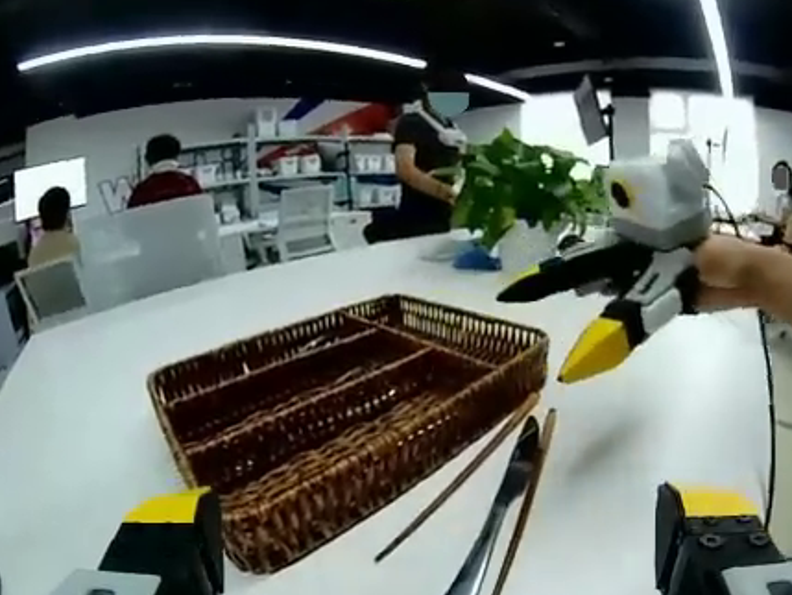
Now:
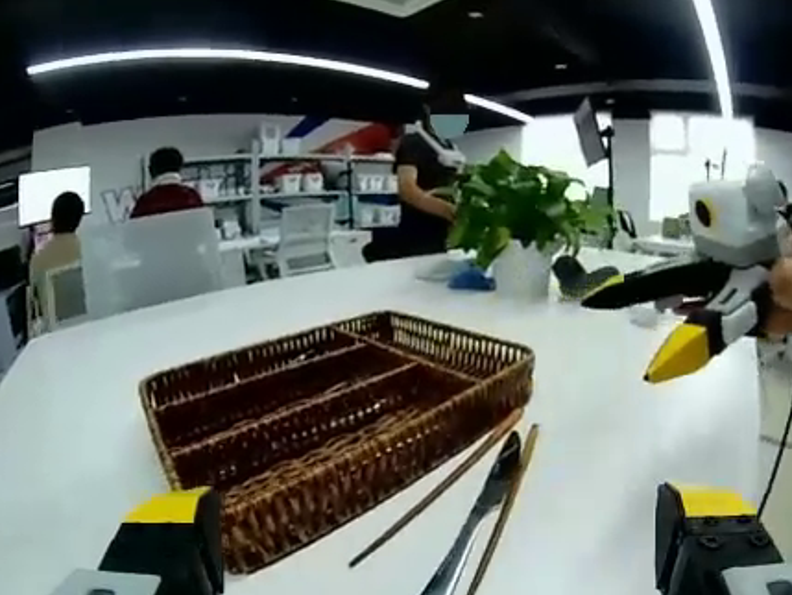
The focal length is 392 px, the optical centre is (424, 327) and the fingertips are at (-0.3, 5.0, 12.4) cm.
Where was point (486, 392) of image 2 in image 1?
[503, 377]
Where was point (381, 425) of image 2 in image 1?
[397, 413]
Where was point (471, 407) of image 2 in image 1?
[489, 393]
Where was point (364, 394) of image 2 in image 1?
[379, 382]
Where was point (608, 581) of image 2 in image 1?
[632, 567]
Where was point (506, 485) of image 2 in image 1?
[528, 472]
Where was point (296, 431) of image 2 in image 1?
[312, 422]
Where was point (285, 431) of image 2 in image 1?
[301, 422]
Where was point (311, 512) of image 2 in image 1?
[334, 507]
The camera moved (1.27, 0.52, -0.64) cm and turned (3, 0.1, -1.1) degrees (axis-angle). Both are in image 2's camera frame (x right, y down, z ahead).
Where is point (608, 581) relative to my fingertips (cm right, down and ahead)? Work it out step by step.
In image 1: (632, 567)
Lens distortion: too large to triangulate
Depth by eye ≈ 17.5 cm
Right of the camera ≈ 10.7 cm
Down from the camera ≈ 14.9 cm
From the fingertips = (right, down, depth) − fingertips = (10.7, 14.9, 17.5) − (-0.3, 5.0, 12.4) = (11.0, 9.9, 5.1) cm
Between the fingers? no
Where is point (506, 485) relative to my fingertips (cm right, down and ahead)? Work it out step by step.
In image 1: (528, 472)
Lens distortion: too large to triangulate
Depth by eye ≈ 27.0 cm
Right of the camera ≈ 6.1 cm
Down from the camera ≈ 11.8 cm
From the fingertips = (right, down, depth) − fingertips = (6.1, 11.8, 27.0) − (-0.3, 5.0, 12.4) = (6.4, 6.8, 14.6) cm
Between the fingers? no
